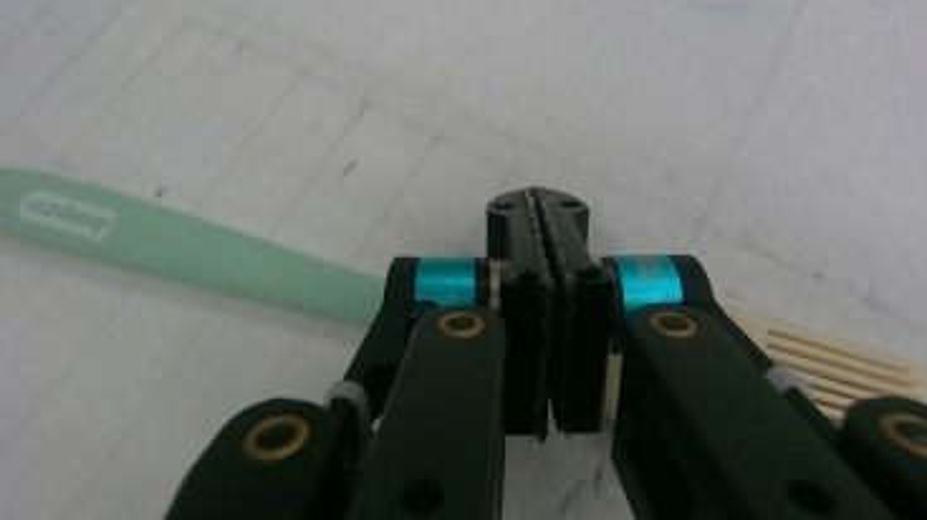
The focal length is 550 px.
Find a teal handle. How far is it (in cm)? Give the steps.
Position in the image: (56, 210)
Opposite edges: (159, 274), (175, 213)
Size in the image = √((175 − 159)² + (274 − 213)²) = 63 px
Actual size ≈ 1.4 cm
Distance from the camera = focal length × actual size ÷ size in the image = 550 × 1.4 ÷ 63 = 12.2 cm
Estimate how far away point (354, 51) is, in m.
0.135
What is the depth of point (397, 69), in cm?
13.2
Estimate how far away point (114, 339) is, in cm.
11.2
